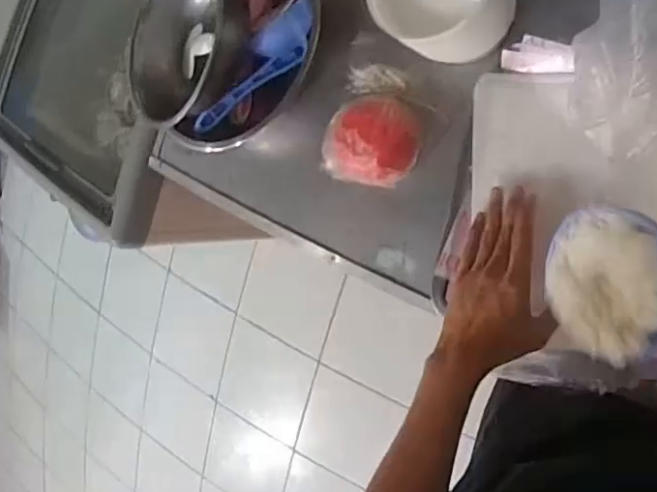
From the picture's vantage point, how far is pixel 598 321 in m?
0.338

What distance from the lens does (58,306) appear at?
2.162 m

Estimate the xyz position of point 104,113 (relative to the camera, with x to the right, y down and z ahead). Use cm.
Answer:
(-39.1, -20.5, 93.4)

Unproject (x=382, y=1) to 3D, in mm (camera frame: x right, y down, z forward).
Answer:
(40, -231, 535)

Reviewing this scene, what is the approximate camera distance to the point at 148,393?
6.424 feet

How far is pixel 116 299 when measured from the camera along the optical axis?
6.536ft

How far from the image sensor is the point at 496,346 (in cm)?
50.5

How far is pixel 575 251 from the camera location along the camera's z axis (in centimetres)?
34.0

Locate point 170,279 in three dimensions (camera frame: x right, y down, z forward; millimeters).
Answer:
(-515, 107, 1860)

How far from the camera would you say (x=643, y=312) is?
12.41 inches

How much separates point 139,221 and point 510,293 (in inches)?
22.34

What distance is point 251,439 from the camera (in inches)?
69.97

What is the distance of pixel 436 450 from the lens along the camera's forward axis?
48.0 cm
